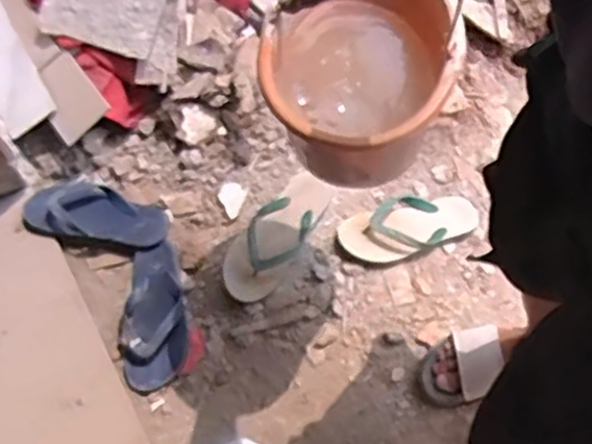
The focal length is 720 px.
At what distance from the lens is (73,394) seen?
3.973 ft

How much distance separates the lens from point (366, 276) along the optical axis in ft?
4.14

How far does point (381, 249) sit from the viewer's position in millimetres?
1272

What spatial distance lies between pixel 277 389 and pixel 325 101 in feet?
1.75

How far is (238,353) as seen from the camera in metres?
1.23

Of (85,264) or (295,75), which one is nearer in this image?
(295,75)

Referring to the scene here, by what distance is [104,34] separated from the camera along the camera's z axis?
129.9 centimetres

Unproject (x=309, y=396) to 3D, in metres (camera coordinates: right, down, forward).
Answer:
(0.024, 0.285, 1.197)

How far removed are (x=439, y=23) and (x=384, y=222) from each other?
1.458 feet

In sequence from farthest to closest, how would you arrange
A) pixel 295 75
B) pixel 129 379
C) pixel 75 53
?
pixel 75 53 > pixel 129 379 > pixel 295 75

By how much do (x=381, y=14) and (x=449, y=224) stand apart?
0.49 m

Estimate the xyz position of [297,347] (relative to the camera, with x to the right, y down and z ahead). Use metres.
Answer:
(0.005, 0.210, 1.226)

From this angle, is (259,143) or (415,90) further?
(259,143)

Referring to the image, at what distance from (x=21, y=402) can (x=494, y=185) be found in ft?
2.73

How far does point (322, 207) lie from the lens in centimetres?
130.3

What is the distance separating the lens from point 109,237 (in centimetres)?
127.9

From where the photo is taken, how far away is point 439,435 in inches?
44.93

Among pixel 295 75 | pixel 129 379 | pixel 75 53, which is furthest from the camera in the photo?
pixel 75 53

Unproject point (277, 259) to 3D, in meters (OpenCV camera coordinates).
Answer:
(-0.029, 0.062, 1.245)

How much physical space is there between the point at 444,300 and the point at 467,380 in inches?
6.30

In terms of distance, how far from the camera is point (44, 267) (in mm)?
1296

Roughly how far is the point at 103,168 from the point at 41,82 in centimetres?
19.9
